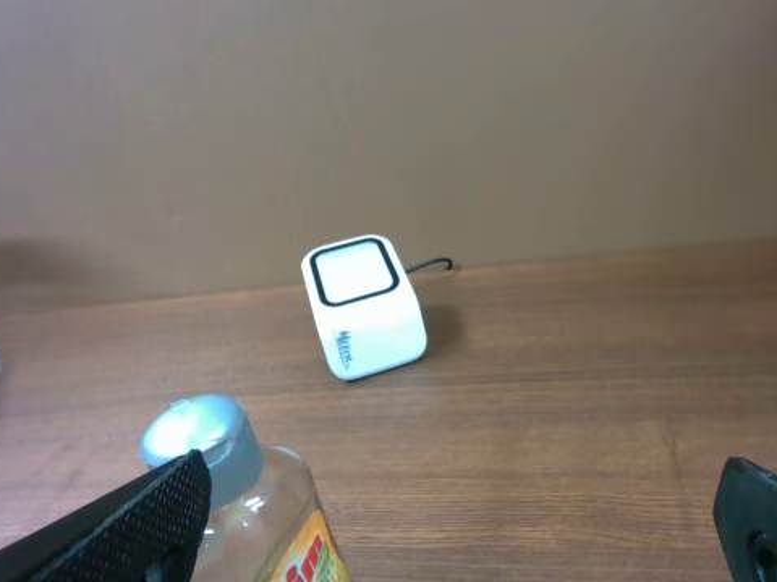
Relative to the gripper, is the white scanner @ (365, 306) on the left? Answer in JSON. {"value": true}
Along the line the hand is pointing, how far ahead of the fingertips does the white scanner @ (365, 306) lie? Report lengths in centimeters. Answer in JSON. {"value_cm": 33.3}
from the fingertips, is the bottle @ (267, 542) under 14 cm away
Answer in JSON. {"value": true}
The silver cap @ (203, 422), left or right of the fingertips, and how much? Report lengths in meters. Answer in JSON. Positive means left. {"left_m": 0.080}
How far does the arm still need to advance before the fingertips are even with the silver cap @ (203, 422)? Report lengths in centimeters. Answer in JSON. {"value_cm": 5.6}
